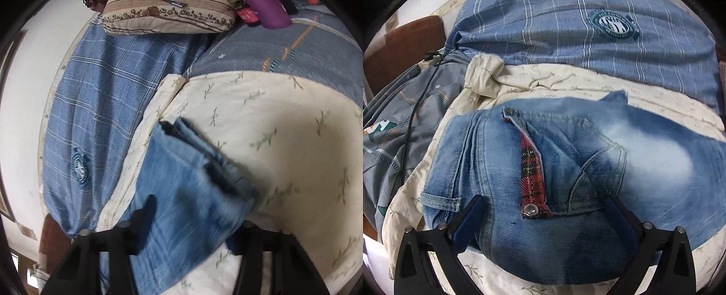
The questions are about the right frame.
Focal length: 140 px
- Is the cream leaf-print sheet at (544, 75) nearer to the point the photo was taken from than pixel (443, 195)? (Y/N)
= N.
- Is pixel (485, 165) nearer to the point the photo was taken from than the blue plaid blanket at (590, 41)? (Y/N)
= Y.
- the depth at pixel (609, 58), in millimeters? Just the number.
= 267
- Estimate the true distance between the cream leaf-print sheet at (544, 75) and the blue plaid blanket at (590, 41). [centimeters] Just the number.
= 15.8
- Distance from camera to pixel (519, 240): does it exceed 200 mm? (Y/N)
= N.
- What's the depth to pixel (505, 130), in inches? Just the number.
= 5.0
